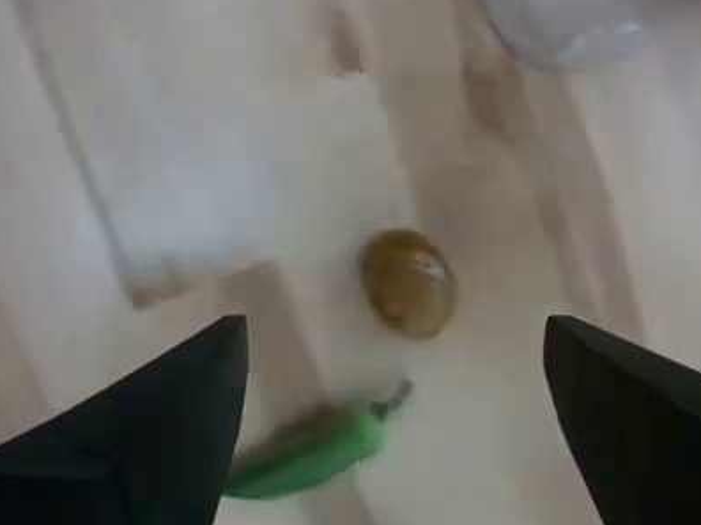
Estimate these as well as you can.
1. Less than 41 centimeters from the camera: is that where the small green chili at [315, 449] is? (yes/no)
Yes.
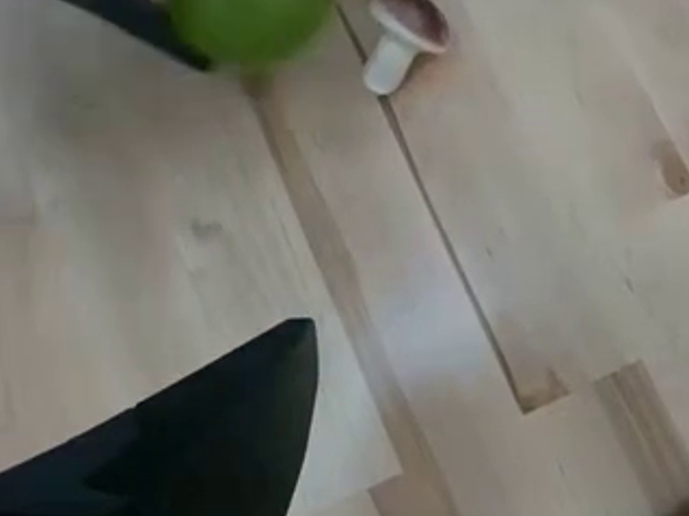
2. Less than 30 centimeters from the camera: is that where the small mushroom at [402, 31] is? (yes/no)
Yes.
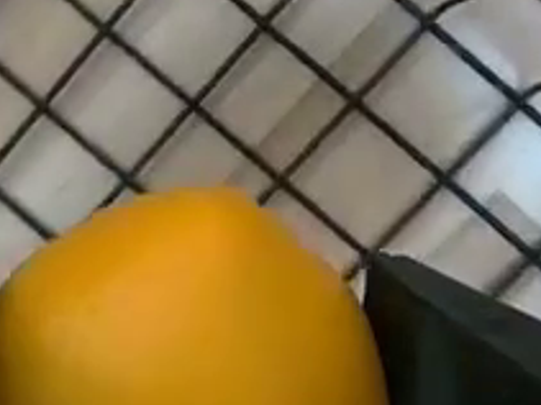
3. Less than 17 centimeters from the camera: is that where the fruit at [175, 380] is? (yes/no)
Yes.
